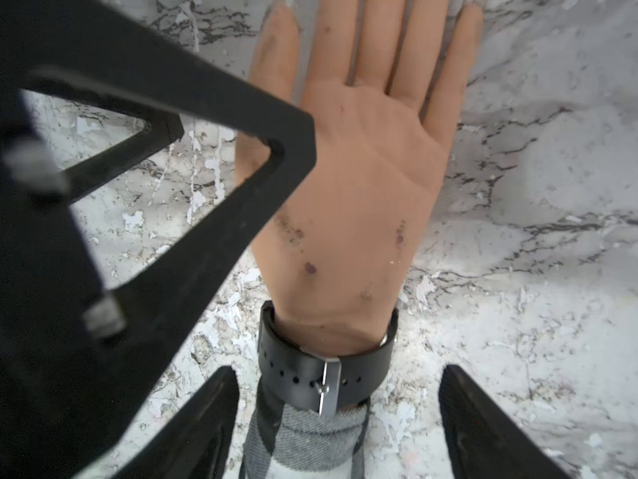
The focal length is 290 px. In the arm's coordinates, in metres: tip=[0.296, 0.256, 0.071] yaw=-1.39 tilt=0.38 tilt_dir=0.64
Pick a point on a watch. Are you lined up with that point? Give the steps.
Watch: at (318, 384)
Spot straight below the gripper: (340, 354)
Error right in the picture ≈ -0.008 m
Error up in the picture ≈ -0.010 m
Picture right, in the arm's axes = (cos(yaw), sin(yaw)) = (cos(-1.39), sin(-1.39)) = (0.180, -0.984)
Picture up, in the arm's axes = (-sin(yaw), cos(yaw)) = (0.984, 0.180)
Move = error right · picture right + error up · picture up = -0.008 · (0.180, -0.984) + (-0.010) · (0.984, 0.180) = (-0.011, 0.006) m
Goal = tip + move = (0.296, 0.256) + (-0.011, 0.006) = (0.285, 0.262) m
Distance to move = √((-0.011)² + 0.006²) = 0.013 m
Lined up (within 0.02 m)? 0.013 < 0.02, so yes
